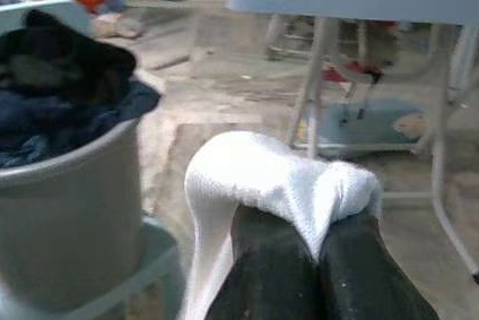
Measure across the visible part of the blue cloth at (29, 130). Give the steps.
Physical size ≈ 8.0 cm
Edges: (18, 94), (39, 159)
Size in pixels = √((39 − 18)² + (159 − 94)²) = 68 px
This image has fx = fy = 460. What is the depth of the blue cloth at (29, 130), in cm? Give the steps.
Depth = focal length × physical size / size in pixels = 460 × 8.0 / 68 = 54.1 cm
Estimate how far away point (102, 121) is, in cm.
56.7
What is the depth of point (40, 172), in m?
0.491
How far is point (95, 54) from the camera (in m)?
0.628
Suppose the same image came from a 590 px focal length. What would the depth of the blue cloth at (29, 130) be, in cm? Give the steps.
Depth = focal length × physical size / size in pixels = 590 × 8.0 / 68 = 69.4 cm
